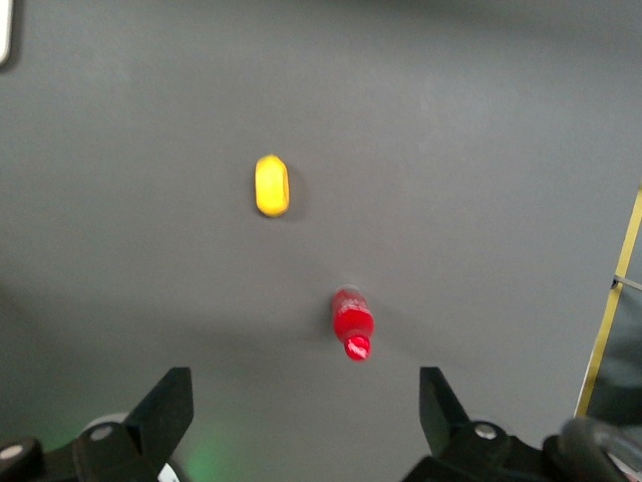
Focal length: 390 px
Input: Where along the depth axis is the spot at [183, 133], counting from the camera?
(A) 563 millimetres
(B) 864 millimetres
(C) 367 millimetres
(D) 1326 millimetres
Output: (A)
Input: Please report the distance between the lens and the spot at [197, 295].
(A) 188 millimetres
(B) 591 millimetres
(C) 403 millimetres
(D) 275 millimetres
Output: (B)
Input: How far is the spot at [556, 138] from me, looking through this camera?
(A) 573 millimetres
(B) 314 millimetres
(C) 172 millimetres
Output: (A)
